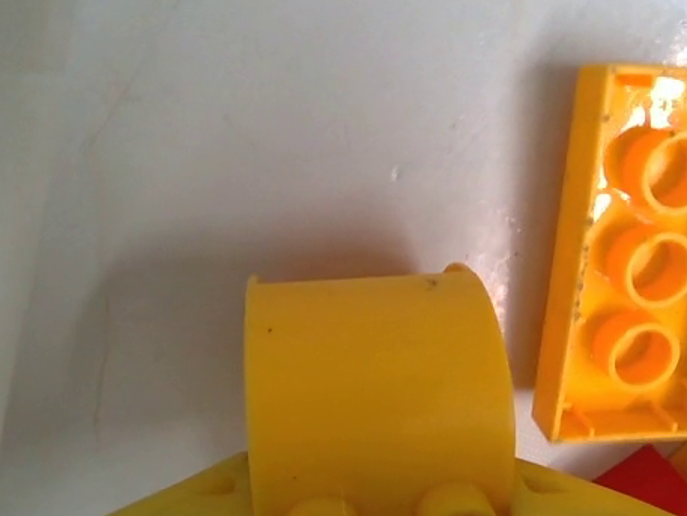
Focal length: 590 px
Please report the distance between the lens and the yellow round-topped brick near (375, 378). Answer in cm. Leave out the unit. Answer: 6.7
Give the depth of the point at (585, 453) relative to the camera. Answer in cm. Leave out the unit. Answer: 11.8
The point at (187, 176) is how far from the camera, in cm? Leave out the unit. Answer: 9.5
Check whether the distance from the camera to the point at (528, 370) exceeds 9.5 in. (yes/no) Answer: no
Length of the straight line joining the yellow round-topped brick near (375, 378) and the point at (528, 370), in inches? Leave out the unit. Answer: 2.1
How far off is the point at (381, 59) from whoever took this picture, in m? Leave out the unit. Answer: 0.092
